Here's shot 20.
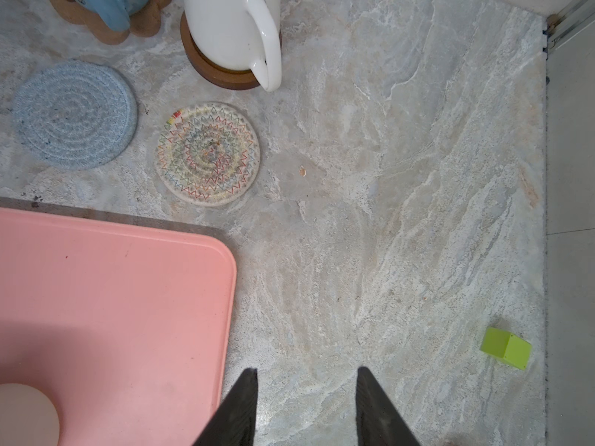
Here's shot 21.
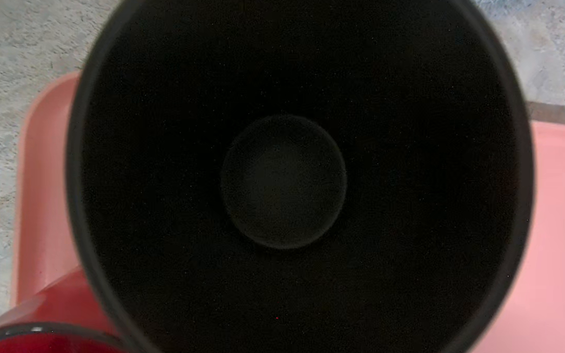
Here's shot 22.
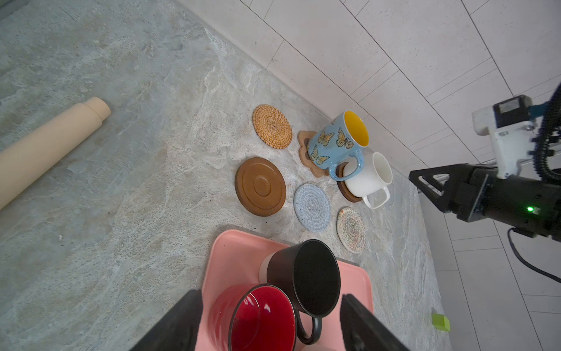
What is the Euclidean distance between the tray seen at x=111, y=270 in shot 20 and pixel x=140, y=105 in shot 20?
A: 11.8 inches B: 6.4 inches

B

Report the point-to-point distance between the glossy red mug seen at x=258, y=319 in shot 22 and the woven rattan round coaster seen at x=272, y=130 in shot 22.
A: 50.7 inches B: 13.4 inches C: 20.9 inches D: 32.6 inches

B

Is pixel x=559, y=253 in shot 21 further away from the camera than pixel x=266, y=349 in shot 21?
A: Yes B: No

A

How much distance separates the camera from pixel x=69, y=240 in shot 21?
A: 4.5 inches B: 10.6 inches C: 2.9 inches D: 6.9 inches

D

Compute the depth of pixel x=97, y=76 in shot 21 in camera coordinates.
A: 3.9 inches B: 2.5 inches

B

